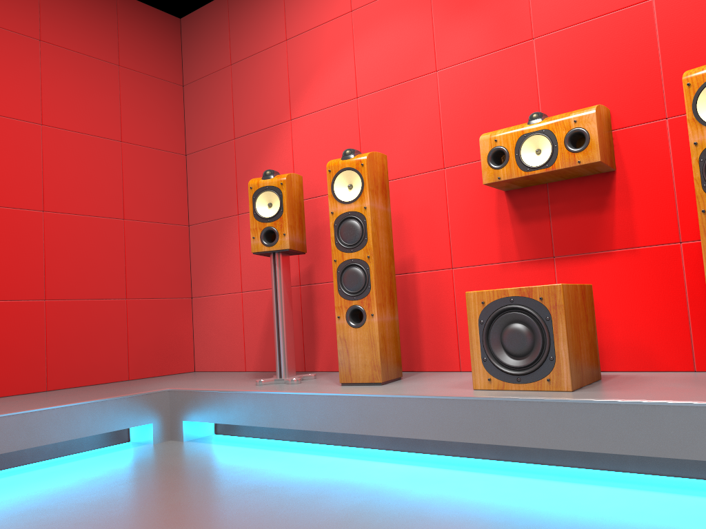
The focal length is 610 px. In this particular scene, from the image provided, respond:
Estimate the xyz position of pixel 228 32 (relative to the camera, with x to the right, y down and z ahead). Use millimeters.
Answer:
(-823, -1534, 4043)

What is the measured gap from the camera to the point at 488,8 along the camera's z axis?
2916 mm

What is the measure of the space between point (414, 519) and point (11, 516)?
1.25 meters

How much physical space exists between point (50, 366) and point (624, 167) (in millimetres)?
3074

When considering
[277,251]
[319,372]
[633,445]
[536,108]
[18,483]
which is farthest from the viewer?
[319,372]

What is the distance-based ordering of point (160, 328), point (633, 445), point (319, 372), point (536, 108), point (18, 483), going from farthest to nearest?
1. point (160, 328)
2. point (319, 372)
3. point (536, 108)
4. point (18, 483)
5. point (633, 445)

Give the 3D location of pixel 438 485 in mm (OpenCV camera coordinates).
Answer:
(266, 693, 1912)

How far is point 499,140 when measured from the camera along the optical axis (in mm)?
2612

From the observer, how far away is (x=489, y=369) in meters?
2.20

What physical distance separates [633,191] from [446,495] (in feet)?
4.87

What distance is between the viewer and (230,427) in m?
3.04

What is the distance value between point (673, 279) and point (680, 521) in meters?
1.18

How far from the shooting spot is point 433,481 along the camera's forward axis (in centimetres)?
196

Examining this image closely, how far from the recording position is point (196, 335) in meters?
4.14

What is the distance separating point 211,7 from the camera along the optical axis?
13.6 ft

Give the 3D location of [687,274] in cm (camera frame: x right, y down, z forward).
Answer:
(130, 4, 237)

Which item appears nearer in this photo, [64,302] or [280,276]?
[280,276]

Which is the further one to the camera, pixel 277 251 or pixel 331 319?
pixel 331 319

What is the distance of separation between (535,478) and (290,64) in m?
2.75

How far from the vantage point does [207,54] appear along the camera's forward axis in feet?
13.7

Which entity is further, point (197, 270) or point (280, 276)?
point (197, 270)

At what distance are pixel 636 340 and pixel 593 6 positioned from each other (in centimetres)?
143

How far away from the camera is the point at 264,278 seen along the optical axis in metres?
3.77
